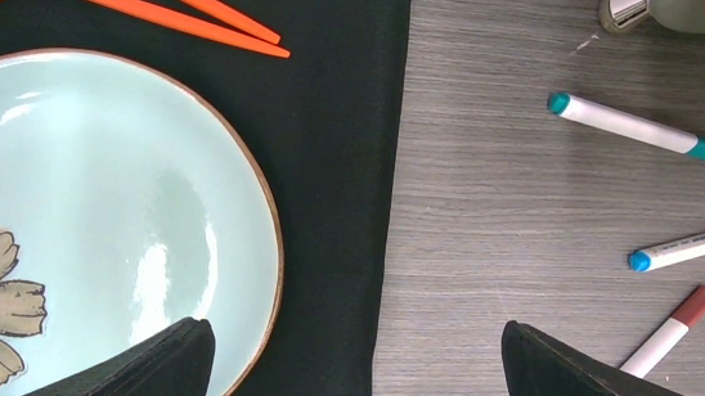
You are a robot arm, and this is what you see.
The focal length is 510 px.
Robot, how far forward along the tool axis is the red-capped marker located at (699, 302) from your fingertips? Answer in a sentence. The red-capped marker located at (699, 302) is 0.100 metres ahead.
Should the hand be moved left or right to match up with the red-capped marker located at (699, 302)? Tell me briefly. Hmm, right.
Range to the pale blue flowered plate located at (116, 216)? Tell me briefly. Around 0.258 metres.
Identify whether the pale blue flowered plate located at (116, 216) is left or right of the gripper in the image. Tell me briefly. Left, that's it.
